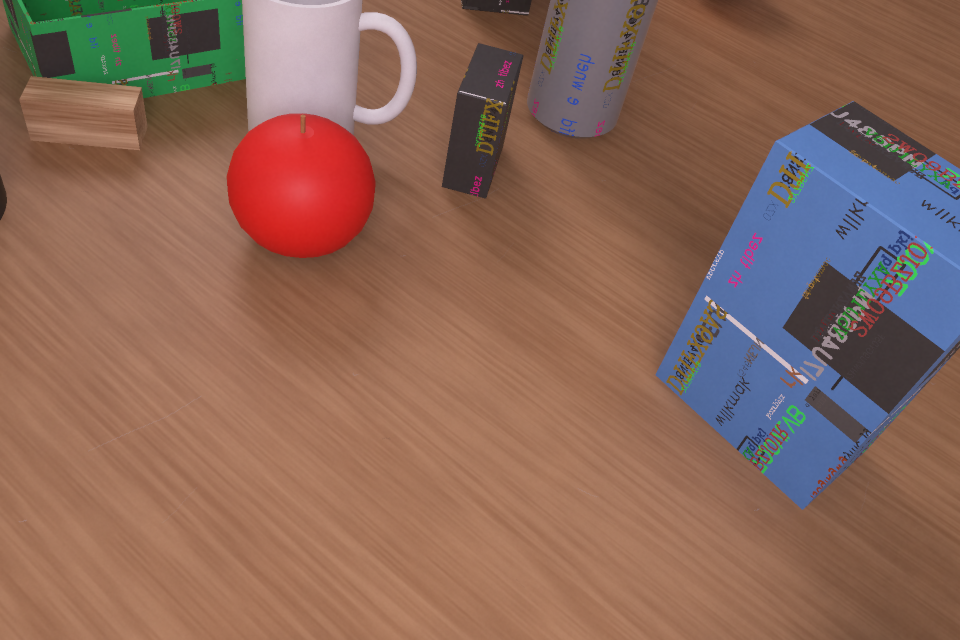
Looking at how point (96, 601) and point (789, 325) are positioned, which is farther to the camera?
point (789, 325)

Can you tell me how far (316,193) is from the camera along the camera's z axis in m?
0.451

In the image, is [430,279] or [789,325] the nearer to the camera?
[789,325]

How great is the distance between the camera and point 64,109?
1.695 feet

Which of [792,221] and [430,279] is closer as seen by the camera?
[792,221]

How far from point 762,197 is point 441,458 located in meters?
0.196

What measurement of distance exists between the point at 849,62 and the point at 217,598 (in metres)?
0.697

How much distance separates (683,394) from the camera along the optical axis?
1.560 feet

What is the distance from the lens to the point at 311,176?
0.449 meters

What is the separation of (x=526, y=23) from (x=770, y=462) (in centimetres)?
44.2

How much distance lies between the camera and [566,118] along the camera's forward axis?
60.8 cm

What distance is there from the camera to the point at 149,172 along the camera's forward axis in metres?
0.530

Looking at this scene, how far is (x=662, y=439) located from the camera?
0.459 m

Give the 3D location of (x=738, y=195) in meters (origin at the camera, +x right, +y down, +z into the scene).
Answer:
(0.185, -0.089, 0.613)

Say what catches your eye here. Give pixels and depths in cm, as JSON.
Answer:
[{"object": "block", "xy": [84, 113], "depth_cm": 51.9}, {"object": "mug", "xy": [316, 60], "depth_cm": 49.6}]

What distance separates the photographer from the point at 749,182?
62.6 centimetres

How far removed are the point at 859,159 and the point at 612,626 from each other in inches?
9.09

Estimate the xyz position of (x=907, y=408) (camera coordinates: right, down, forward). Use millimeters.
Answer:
(251, 52, 502)
